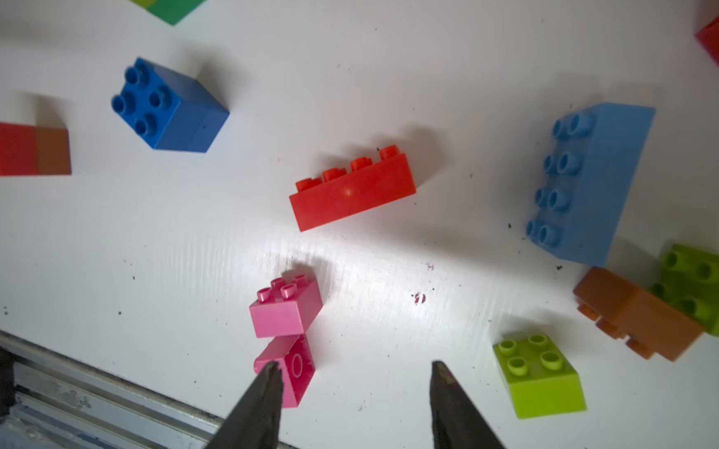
Taking depth into account, the point at (621,334) and the point at (118,344) are 330 mm apart.
In this photo, of the point at (518,204) and the point at (118,344), the more distant one is the point at (118,344).
The point at (361,428) appears at a camera distance of 194 mm.
